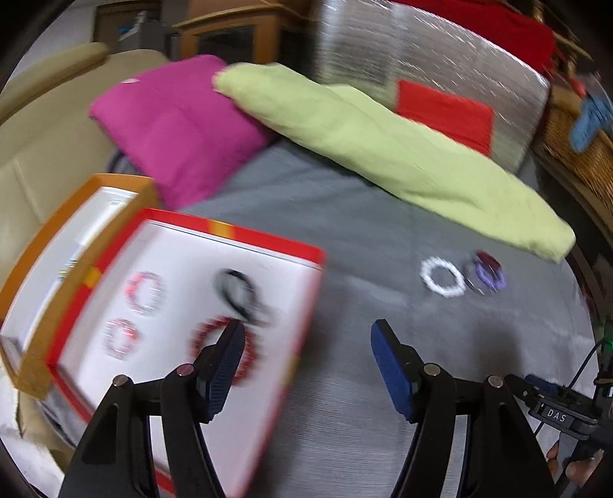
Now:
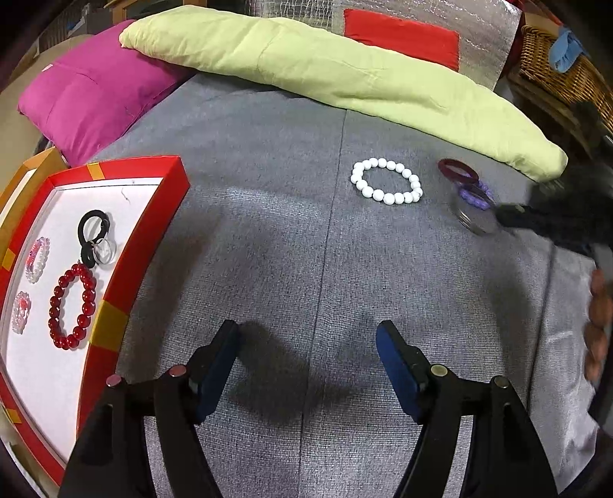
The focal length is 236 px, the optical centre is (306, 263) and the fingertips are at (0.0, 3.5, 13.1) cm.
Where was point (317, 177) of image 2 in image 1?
[402, 273]
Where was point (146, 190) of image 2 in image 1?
[286, 265]
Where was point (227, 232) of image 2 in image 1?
[351, 310]
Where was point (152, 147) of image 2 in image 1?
[269, 218]
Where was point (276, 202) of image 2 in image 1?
[378, 290]
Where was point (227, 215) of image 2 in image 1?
[349, 297]
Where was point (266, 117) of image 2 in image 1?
[357, 208]
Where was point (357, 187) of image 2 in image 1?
[425, 282]
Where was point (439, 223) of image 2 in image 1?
[473, 309]
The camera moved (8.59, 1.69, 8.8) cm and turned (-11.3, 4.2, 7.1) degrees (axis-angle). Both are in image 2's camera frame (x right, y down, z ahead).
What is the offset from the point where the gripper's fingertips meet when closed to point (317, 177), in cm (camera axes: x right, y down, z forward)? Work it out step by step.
Match in image 1: (402, 273)
Lens distortion: too large to triangulate
Estimated depth ≈ 19.0 cm
Right of the camera ≈ 0.9 cm
Down from the camera ≈ -7.2 cm
From the fingertips = (right, down, depth) - fingertips = (0.9, -7.2, 19.0) - (0.0, 3.5, 13.1) = (0.9, -10.7, 5.9) cm
Would closing now pinch that exact spot? no
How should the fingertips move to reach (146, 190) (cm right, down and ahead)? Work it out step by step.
Match in image 1: (286, 265)
Lens distortion: too large to triangulate
Estimated depth ≈ 16.1 cm
Right of the camera ≈ -13.7 cm
Down from the camera ≈ -6.2 cm
From the fingertips = (right, down, depth) - fingertips = (-13.7, -6.2, 16.1) - (0.0, 3.5, 13.1) = (-13.7, -9.7, 3.0) cm
Would closing now pinch that exact spot? no
